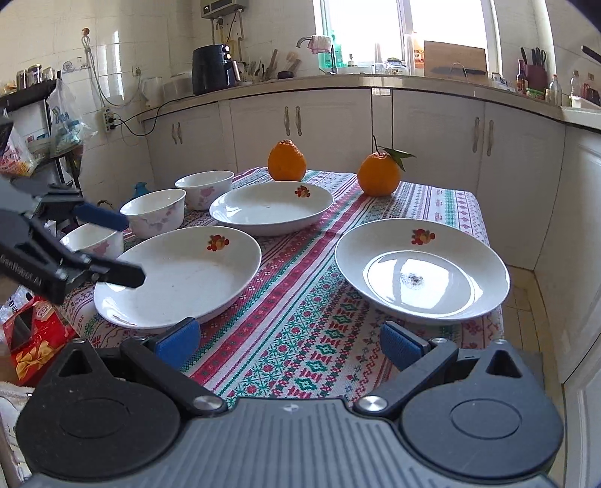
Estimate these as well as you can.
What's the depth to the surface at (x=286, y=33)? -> about 1374 millimetres
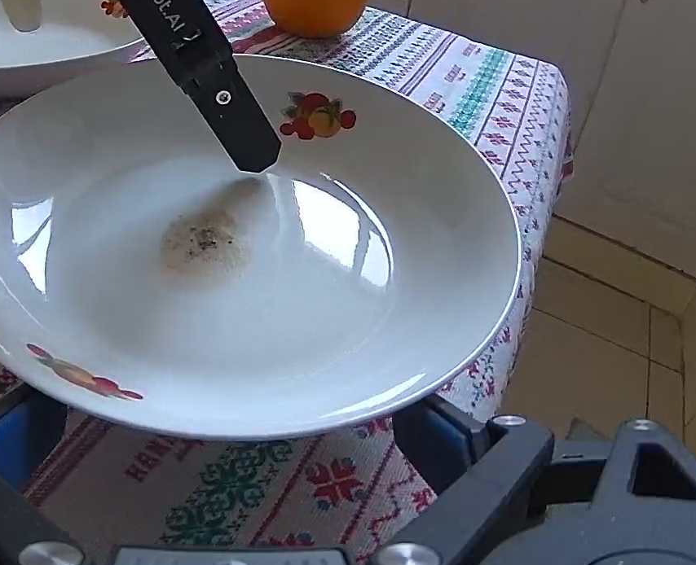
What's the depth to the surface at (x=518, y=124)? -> about 387 millimetres
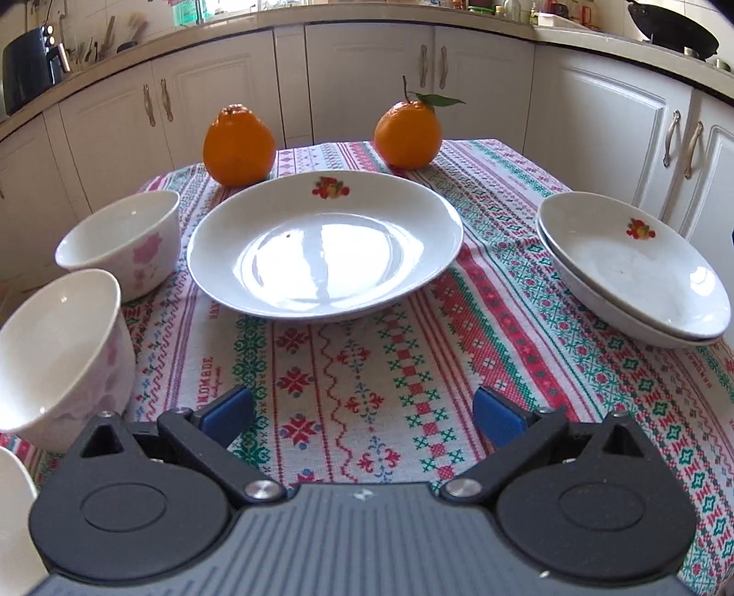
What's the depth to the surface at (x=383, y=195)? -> about 273 millimetres
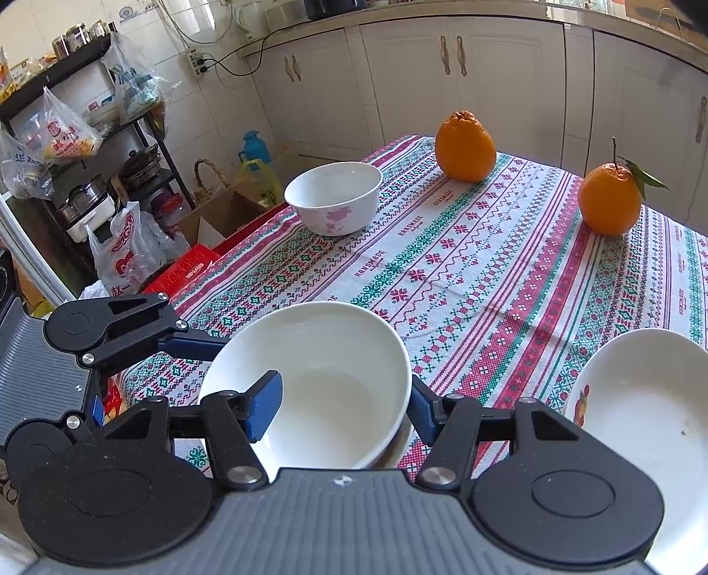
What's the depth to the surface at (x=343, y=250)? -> about 347 millimetres
